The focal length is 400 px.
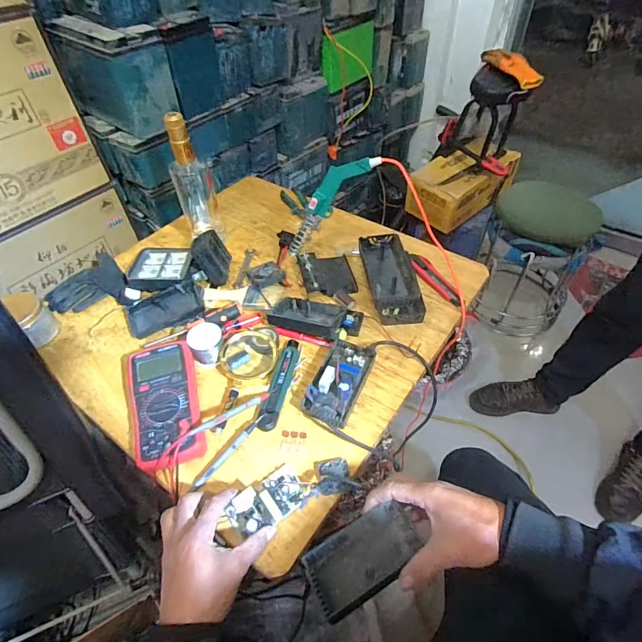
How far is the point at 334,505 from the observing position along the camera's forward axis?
19.80 inches

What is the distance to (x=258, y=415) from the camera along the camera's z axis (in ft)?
1.900

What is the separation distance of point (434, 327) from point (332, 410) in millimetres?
250

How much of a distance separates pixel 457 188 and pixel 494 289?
1.230 ft

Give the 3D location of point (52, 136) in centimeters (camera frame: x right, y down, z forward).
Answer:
(-51.4, -35.4, 78.4)

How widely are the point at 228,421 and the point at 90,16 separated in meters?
0.833

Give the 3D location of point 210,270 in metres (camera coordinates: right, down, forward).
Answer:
(-0.201, -0.091, 0.733)

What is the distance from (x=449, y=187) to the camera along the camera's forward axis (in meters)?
1.388

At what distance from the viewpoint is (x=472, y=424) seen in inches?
47.20

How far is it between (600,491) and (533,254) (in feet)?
2.121

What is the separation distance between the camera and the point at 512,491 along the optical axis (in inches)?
27.16

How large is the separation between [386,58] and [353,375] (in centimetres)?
120.0

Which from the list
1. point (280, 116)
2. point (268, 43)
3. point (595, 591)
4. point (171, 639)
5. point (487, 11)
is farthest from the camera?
point (487, 11)

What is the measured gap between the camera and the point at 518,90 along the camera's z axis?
120.7 centimetres

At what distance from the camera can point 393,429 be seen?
1.073 meters

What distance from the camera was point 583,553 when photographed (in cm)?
34.8

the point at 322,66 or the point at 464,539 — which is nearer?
the point at 464,539

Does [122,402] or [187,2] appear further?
[187,2]

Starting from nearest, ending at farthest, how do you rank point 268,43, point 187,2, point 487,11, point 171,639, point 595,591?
point 595,591
point 171,639
point 187,2
point 268,43
point 487,11

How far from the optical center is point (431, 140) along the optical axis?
1.671m

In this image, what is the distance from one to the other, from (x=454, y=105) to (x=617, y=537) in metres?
1.587

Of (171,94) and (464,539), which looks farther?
(171,94)

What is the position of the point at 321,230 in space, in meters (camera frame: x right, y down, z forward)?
(0.003, -0.198, 0.879)
